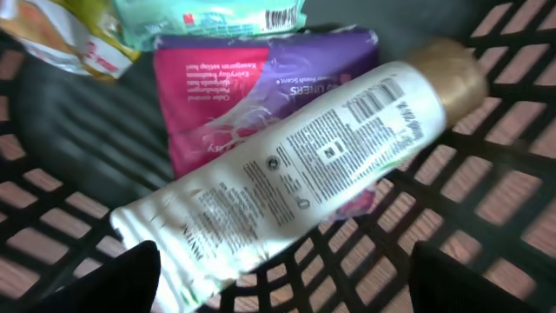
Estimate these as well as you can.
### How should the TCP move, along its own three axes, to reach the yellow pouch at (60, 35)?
Left 11.1 cm, up 6.5 cm, forward 8.4 cm.

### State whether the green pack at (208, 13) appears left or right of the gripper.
Left.

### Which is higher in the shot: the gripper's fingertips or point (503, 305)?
The gripper's fingertips.

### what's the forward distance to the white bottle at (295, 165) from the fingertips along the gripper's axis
~5.6 cm.

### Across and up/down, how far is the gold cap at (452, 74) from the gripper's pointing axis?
Right 8.5 cm, up 4.9 cm.

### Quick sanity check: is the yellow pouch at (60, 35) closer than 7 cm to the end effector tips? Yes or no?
No.

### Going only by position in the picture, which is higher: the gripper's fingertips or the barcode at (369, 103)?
The barcode at (369, 103).

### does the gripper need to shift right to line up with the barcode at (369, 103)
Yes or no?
Yes.

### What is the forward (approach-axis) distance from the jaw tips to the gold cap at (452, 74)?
~6.9 cm.

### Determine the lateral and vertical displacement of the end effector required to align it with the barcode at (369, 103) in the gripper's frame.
Right 4.5 cm, up 3.5 cm.

